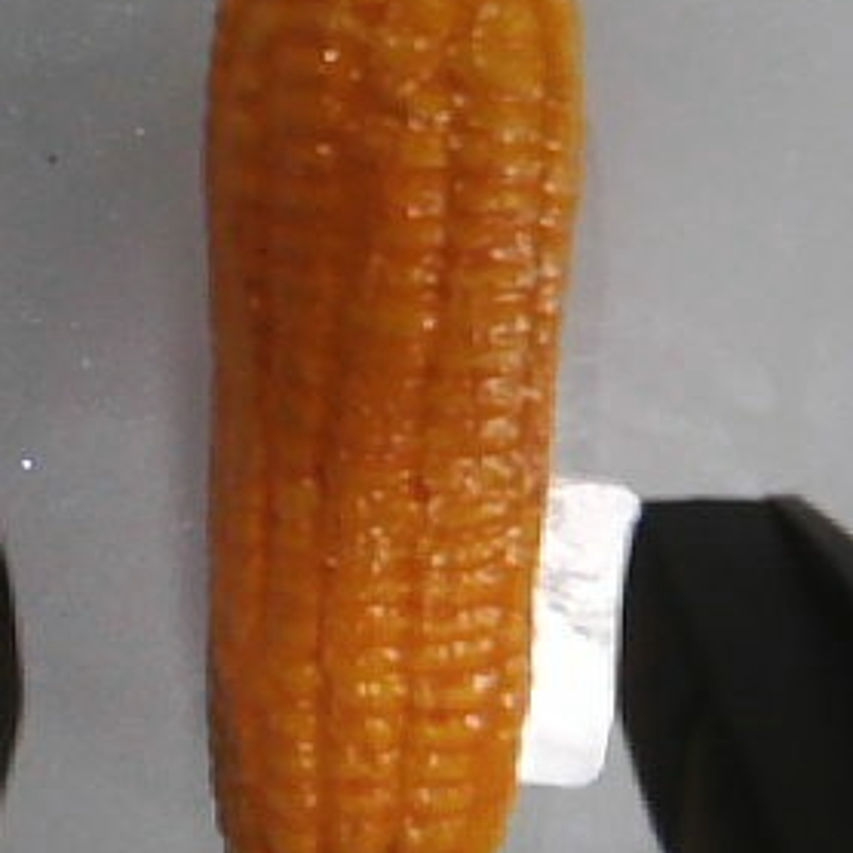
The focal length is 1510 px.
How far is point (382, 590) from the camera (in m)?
0.159
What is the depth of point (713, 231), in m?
0.200
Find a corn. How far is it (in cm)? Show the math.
Position in the image: (397, 111)
Endpoints: (216, 421), (550, 421)
Size in pixels = 550 - 216 = 334 px
Actual size: about 3.6 cm
Depth = focal length * actual size / size in pixels = 1510 * 3.6 / 334 = 16.3 cm
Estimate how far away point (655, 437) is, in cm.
20.2
